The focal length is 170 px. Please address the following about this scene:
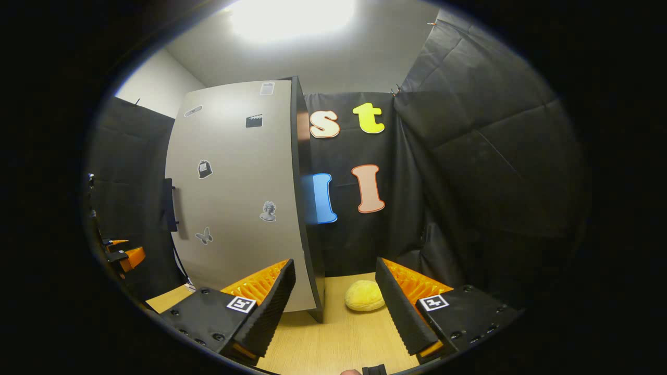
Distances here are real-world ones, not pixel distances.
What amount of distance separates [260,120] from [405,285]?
1.383ft

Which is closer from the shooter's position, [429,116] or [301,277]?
[301,277]

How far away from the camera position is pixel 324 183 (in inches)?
33.60

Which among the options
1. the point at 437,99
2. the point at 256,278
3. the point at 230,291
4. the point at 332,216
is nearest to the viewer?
the point at 230,291

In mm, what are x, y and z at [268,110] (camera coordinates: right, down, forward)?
(-160, -223, 339)

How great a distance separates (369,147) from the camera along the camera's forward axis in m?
0.927

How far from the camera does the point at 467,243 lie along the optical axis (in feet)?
1.576

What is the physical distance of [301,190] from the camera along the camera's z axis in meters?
0.372

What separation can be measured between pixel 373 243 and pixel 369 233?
0.257ft

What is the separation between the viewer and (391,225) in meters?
0.925

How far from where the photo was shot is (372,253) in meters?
0.919

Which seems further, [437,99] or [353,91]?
[353,91]

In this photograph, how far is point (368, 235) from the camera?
36.01 inches

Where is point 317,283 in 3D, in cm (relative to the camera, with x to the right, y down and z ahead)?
(-4.7, 28.3, 38.5)

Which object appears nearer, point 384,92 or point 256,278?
point 256,278

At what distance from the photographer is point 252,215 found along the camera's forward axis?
322 millimetres

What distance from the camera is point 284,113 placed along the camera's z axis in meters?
0.356

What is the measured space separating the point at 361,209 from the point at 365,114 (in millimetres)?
662

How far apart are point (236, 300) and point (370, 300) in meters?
0.541

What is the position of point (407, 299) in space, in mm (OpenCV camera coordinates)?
(44, 75, 74)

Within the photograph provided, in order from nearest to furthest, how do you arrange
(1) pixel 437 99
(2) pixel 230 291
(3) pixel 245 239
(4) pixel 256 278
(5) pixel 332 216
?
(2) pixel 230 291 → (4) pixel 256 278 → (3) pixel 245 239 → (1) pixel 437 99 → (5) pixel 332 216

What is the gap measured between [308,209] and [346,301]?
1.370 ft

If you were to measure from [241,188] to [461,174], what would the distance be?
68.6cm
